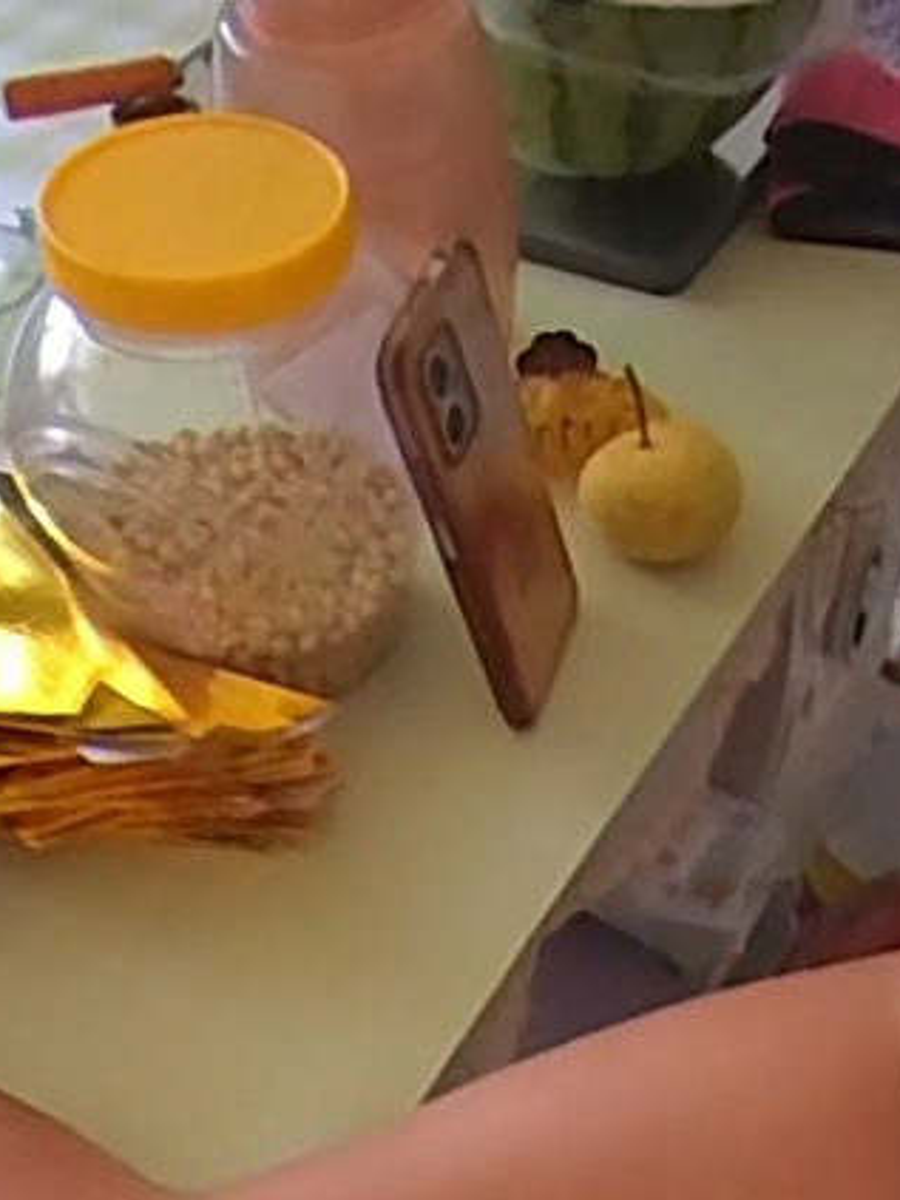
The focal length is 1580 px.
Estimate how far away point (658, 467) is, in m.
0.602
